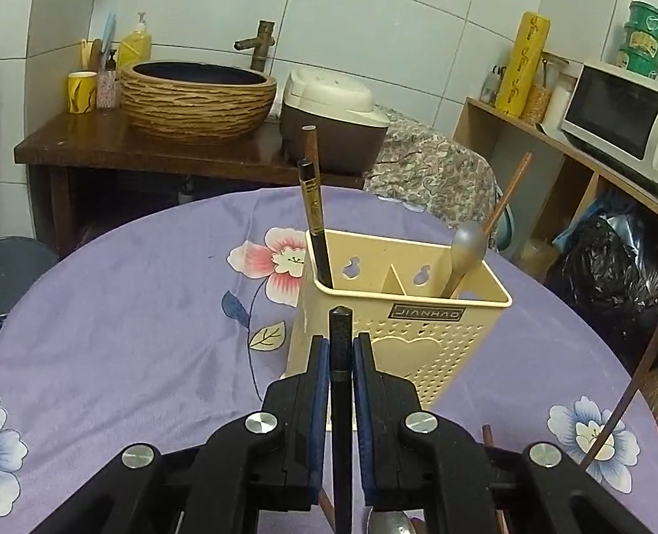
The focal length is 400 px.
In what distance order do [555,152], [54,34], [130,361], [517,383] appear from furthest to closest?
[555,152] → [54,34] → [517,383] → [130,361]

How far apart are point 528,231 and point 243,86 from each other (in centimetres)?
100.1

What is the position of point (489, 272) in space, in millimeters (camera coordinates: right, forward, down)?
(122, 289, 5)

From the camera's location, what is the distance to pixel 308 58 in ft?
3.61

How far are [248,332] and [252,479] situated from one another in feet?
1.08

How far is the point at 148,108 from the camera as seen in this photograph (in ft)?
2.35

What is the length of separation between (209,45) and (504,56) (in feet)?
3.35

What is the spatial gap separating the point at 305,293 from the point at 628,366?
0.83 m

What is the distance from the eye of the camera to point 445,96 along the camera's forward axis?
4.150ft

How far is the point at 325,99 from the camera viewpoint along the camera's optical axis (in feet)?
2.38

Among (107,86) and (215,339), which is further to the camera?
(107,86)

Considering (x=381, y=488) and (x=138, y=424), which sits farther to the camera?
(x=138, y=424)

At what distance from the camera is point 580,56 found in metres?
0.96

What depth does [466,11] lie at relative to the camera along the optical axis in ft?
3.57

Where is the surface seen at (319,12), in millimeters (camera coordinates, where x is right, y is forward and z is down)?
(-33, 1020, -759)

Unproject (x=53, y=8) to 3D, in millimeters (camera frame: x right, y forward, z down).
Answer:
(-650, 613, -584)

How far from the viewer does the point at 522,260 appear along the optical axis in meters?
1.18

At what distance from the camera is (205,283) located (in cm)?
43.4

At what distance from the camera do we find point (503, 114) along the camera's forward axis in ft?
3.59

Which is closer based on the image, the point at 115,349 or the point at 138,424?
the point at 138,424

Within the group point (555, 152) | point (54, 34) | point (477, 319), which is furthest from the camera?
point (555, 152)

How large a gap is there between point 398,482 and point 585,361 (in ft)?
1.74

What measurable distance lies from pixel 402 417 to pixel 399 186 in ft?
2.77
